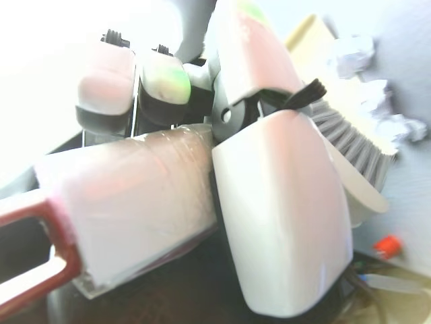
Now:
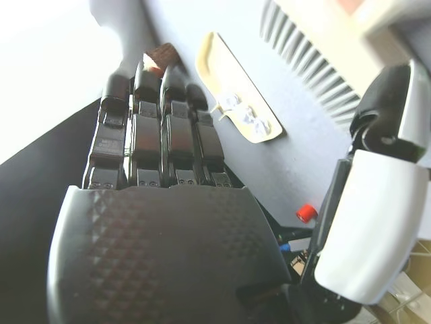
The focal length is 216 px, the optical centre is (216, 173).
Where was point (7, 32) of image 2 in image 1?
[52, 10]
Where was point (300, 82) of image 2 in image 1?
out of view
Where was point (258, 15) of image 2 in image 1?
out of view
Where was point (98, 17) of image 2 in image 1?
out of view
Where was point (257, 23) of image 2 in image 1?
out of view
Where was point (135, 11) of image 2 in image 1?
out of view
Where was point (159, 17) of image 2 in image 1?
out of view
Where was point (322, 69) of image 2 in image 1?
out of view
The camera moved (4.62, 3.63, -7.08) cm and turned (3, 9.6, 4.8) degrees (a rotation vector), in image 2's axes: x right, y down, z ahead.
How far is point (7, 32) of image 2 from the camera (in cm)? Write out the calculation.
In image 1: (52, 10)
Lens distortion: too large to triangulate
Depth by eye ~ 31.7 cm
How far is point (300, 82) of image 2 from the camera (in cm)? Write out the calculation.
In image 1: out of view, so can't triangulate
Depth by eye ~ 23.5 cm
